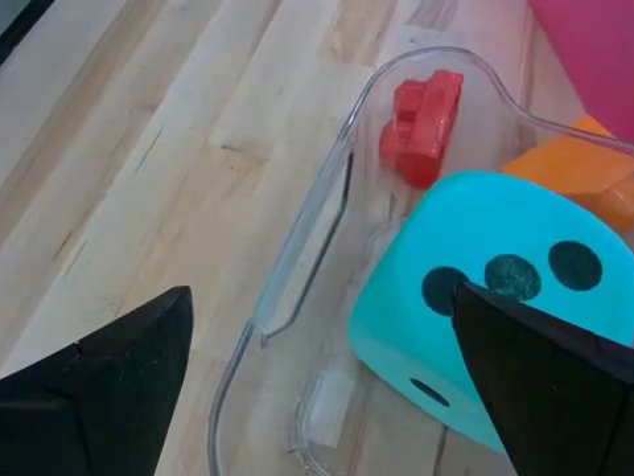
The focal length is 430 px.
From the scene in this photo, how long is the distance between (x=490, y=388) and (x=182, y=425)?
0.162 m

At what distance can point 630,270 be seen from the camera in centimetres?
14.5

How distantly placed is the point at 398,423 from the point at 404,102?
0.575 ft

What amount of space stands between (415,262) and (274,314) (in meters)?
0.103

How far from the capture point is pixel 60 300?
0.233 m

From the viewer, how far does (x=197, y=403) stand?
8.24 inches

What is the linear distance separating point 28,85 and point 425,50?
0.949 feet

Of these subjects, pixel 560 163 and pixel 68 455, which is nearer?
pixel 68 455

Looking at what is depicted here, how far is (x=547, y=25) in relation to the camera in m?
0.306

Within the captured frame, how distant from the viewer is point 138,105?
0.955 ft

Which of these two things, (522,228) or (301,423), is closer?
(522,228)

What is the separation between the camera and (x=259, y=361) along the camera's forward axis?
21.8 centimetres

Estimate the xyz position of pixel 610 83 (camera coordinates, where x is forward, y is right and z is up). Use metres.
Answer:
(0.253, 0.168, 0.088)

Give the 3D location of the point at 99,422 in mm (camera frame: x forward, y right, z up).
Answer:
(62, -33, -28)

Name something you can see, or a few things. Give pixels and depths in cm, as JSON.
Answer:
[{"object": "orange brick", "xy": [592, 172], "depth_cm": 22.6}]

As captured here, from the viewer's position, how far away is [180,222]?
0.826ft

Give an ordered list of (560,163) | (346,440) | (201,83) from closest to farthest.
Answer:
(346,440) < (560,163) < (201,83)

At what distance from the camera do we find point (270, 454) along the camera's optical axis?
0.655 feet
